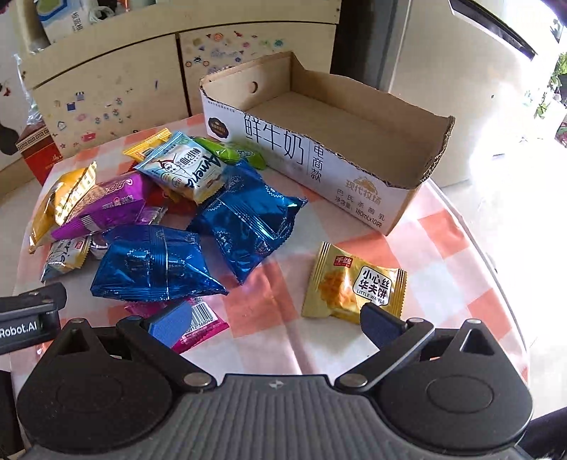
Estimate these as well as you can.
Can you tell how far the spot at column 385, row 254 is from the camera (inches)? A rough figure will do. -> roughly 9 in
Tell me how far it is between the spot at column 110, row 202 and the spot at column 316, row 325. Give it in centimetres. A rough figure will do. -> roughly 19 cm
